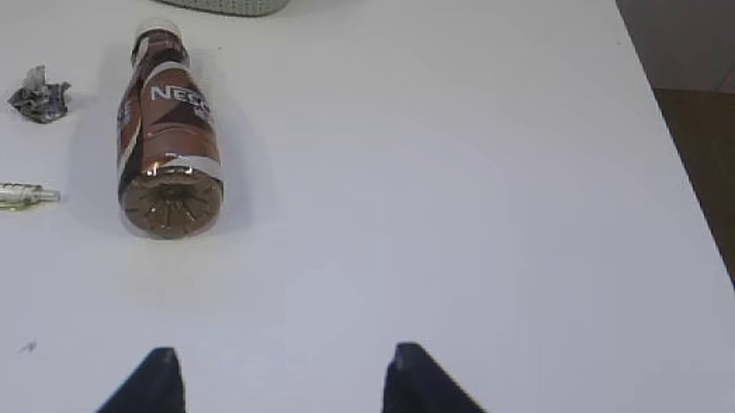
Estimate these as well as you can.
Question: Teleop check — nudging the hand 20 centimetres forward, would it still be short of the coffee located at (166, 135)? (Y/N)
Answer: Y

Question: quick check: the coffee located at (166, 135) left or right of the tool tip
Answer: Left

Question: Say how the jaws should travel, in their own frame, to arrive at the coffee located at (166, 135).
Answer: Left 5.8 centimetres, down 3.9 centimetres and forward 26.1 centimetres

